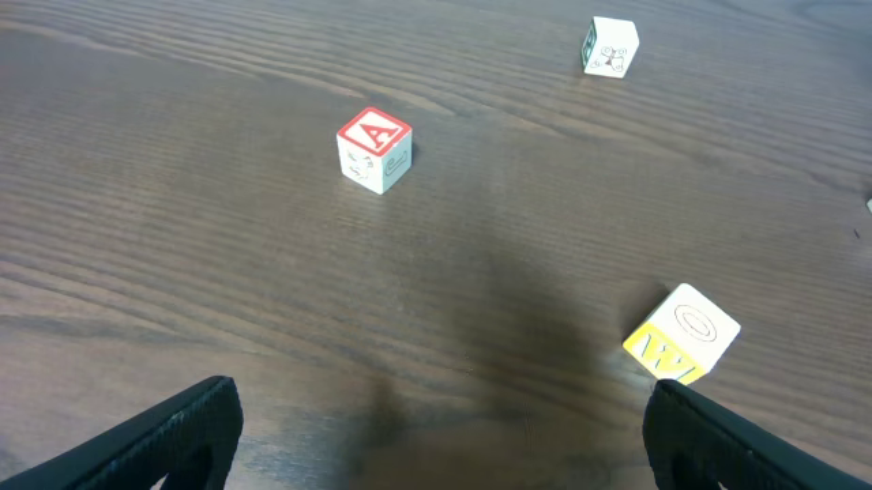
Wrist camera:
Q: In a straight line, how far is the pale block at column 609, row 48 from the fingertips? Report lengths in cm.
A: Looks like 30.2cm.
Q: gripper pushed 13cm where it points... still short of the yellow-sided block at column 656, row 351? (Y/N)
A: N
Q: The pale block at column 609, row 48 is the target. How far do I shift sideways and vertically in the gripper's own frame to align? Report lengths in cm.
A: You'd move 12.0cm right and 6.1cm up.
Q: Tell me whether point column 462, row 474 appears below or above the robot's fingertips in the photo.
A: In the photo, point column 462, row 474 is below the robot's fingertips.
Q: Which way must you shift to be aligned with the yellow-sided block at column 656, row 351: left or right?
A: That's right.
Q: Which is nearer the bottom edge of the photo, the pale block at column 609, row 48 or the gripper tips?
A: The gripper tips are nearer the bottom of the photo than the pale block at column 609, row 48.
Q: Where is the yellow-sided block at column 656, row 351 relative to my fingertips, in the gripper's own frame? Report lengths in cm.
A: It's 9.5cm right, 5.5cm down and 8.3cm forward.
